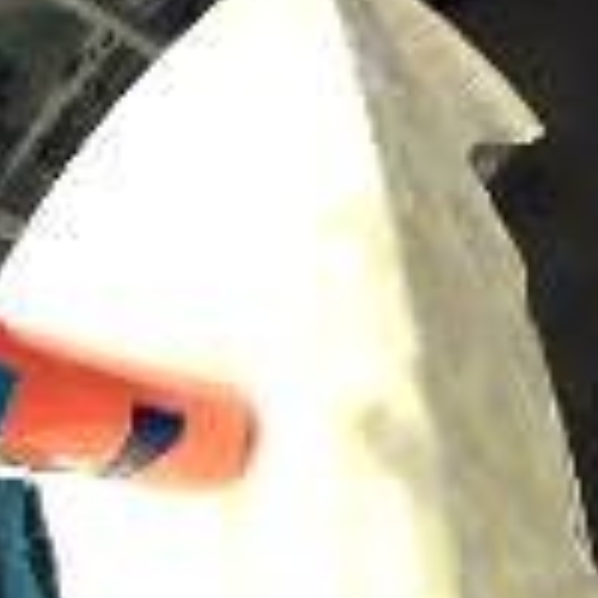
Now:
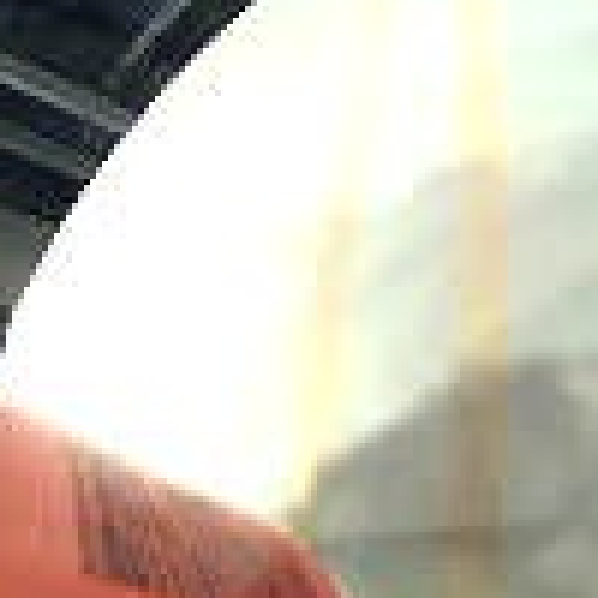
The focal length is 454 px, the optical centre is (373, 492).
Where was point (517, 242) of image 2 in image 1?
[166, 244]
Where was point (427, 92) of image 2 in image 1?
[148, 182]
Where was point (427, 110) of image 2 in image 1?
[146, 192]
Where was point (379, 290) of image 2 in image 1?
[121, 289]
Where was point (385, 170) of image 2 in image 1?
[127, 231]
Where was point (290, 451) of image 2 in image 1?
hidden
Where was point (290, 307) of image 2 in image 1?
[90, 314]
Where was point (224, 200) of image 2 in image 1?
[63, 272]
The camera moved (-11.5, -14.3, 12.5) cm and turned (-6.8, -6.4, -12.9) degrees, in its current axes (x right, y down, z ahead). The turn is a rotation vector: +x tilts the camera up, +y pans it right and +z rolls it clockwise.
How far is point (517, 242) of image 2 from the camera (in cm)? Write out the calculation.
In image 1: (166, 244)
Lens distortion: too large to triangulate
Estimated depth ≈ 13.5 cm
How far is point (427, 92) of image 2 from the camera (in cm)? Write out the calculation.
In image 1: (148, 182)
Lens distortion: too large to triangulate
Estimated depth ≈ 16.8 cm
